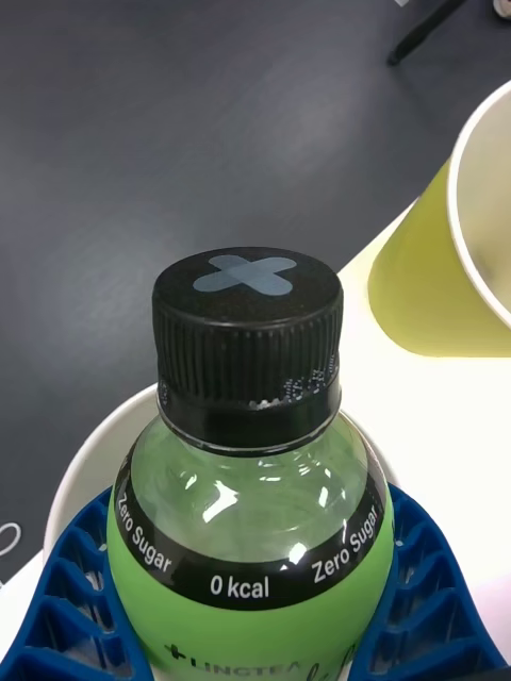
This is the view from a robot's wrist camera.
Tell me: point [361, 86] or point [39, 418], which is nearer the camera?
point [39, 418]
Of point [454, 543] and point [103, 90], which one is farther from the camera?
point [103, 90]
What distance is point [132, 184] from the camera at? No need to be exact.
about 126 centimetres
Tell me the distance from the camera to point [118, 186]. No need to be exact.
about 126 centimetres
